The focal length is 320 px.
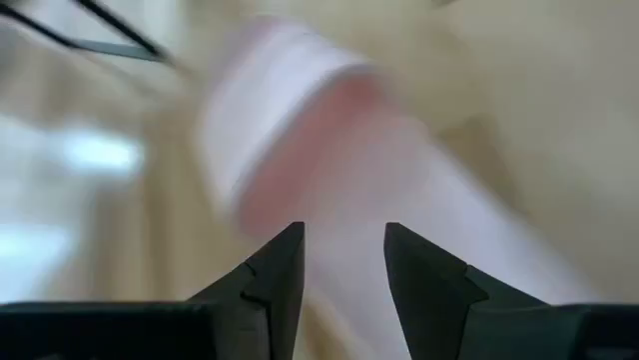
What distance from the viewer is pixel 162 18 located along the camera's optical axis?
1.019 feet

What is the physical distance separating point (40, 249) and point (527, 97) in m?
0.400

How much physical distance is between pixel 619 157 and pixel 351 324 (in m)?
0.146

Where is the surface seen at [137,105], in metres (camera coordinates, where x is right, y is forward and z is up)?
(-0.167, 0.291, 0.070)

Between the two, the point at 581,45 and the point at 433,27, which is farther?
the point at 433,27

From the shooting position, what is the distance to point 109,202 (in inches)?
10.75

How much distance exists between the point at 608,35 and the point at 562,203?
3.36 inches

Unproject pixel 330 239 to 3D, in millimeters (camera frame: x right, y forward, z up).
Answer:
(5, 183, -32)

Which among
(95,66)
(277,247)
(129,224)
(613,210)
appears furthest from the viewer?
(95,66)

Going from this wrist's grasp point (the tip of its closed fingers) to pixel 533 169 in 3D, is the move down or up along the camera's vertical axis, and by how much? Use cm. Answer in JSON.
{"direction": "up", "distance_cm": 2.5}

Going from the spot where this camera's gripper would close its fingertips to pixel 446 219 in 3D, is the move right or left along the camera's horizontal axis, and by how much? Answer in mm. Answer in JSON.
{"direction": "right", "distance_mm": 52}

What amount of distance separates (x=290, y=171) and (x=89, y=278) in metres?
0.197

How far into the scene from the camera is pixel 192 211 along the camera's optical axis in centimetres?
23.2

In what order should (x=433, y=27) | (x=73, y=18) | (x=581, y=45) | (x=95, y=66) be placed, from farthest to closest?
(x=73, y=18)
(x=95, y=66)
(x=433, y=27)
(x=581, y=45)

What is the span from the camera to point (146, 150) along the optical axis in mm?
269

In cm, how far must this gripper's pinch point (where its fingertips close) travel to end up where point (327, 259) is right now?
7.6

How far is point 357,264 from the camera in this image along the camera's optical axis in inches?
6.85

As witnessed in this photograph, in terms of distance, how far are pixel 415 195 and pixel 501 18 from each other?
0.109 meters

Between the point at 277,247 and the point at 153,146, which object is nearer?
the point at 277,247

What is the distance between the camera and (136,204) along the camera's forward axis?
0.848ft

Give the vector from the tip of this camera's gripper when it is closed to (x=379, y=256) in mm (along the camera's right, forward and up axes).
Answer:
(21, 61, -20)

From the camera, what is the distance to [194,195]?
0.771ft

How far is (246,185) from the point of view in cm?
21.8

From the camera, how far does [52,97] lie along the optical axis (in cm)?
35.9

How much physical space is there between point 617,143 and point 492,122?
0.051m

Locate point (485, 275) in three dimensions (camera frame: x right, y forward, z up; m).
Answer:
(0.035, 0.069, -0.020)

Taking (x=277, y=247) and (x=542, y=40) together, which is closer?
(x=277, y=247)
